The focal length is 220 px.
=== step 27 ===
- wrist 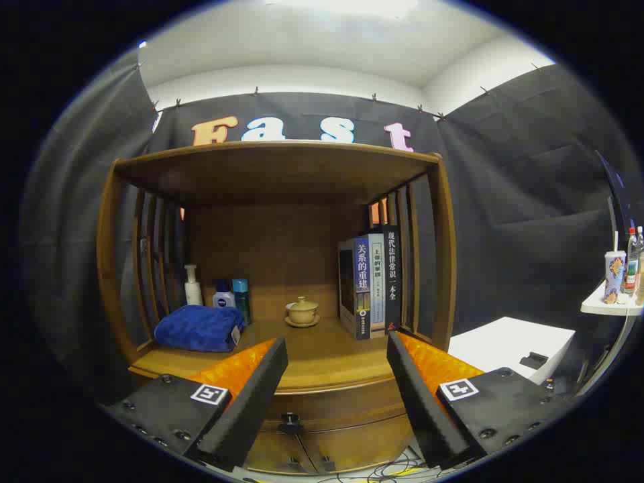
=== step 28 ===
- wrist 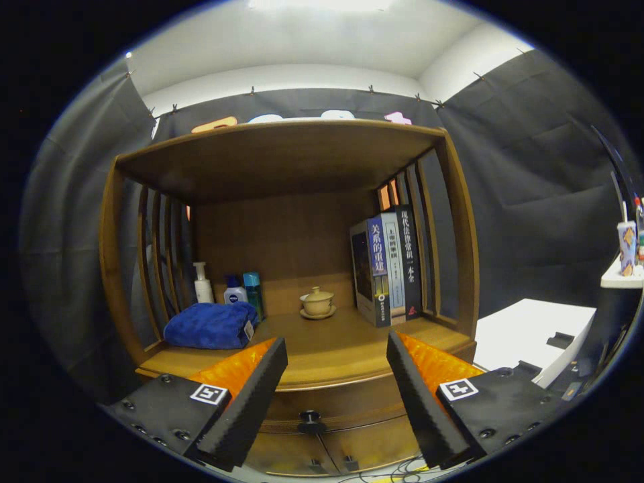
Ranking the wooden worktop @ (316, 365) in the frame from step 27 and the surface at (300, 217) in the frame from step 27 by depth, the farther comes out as the surface at (300, 217) in the frame from step 27.
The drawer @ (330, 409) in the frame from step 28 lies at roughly 224 millimeters from the camera.
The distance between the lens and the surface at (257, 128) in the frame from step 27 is 778 millimeters.
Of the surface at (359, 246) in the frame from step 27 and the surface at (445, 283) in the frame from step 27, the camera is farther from the surface at (359, 246) in the frame from step 27.
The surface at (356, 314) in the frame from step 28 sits 508 millimeters from the camera.
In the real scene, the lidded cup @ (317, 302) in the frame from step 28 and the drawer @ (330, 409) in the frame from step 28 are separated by 297 millimeters, point to point.
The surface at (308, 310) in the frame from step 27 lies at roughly 519 millimeters from the camera.
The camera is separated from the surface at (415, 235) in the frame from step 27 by 411 millimeters.
